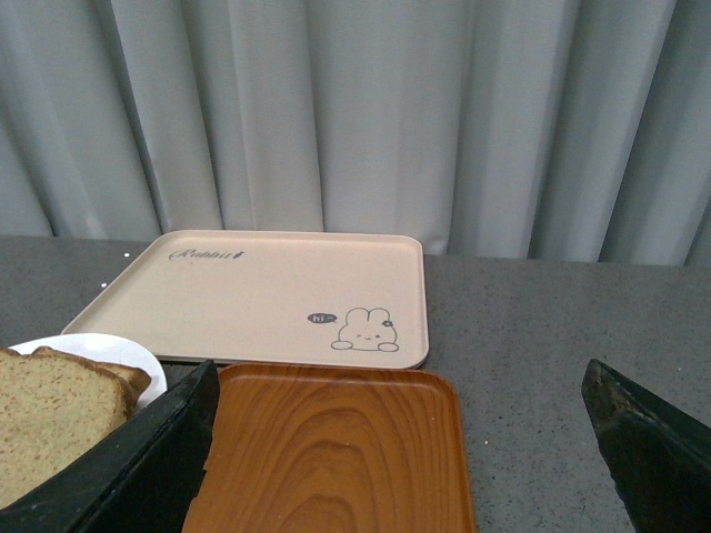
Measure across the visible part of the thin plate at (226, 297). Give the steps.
Actual size ≈ 38.4 cm
Opposite edges: (102, 292), (424, 302)
Size in the image = √((424 - 102)² + (302 - 292)²) = 322 px
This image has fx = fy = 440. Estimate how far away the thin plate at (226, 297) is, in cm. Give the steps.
Depth = focal length · actual size / size in the image = 440 · 38.4 / 322 = 52.5 cm
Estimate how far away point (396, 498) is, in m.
0.315
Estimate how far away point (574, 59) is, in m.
0.513
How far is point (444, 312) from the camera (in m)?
0.504
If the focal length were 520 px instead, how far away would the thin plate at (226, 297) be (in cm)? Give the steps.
Depth = focal length · actual size / size in the image = 520 · 38.4 / 322 = 62.0 cm
